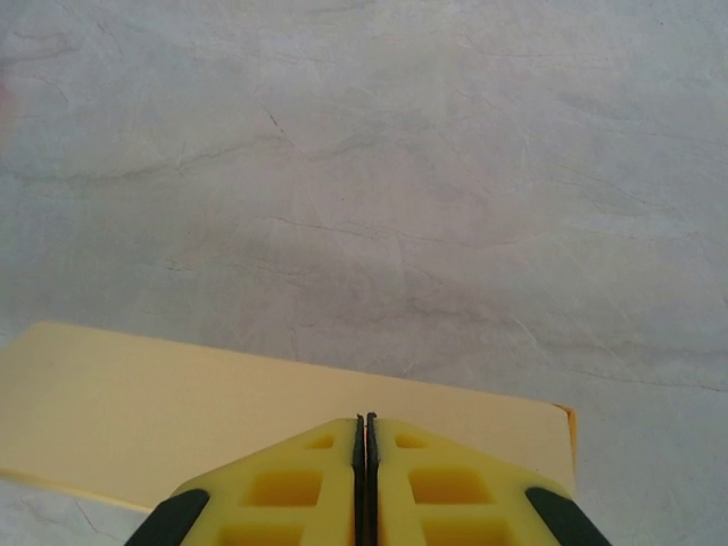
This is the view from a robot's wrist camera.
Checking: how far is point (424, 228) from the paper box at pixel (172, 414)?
Approx. 0.166 m.
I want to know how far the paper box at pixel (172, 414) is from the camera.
Approx. 0.118 m.
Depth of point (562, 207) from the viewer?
Approx. 0.241 m.
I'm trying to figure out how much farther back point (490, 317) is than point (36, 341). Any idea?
Approx. 0.086 m.
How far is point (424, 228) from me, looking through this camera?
Approx. 0.246 m.
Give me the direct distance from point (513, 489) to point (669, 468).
Approx. 0.173 m.
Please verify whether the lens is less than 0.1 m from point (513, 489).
Yes.
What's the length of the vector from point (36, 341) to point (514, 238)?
Approx. 0.211 m.
